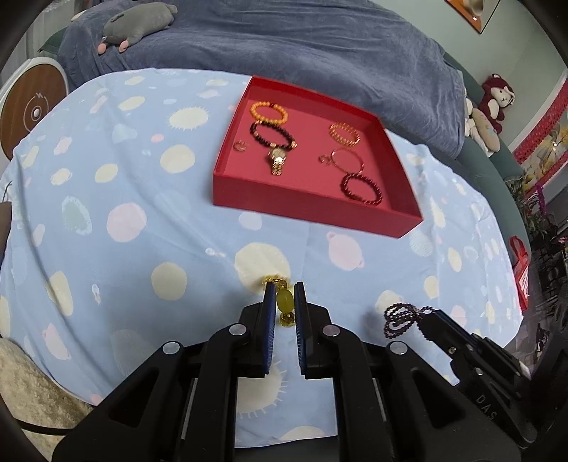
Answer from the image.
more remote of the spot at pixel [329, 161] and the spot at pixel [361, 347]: The spot at pixel [329, 161].
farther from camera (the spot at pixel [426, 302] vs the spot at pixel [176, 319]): The spot at pixel [426, 302].
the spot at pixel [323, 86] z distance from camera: 73.8 cm.
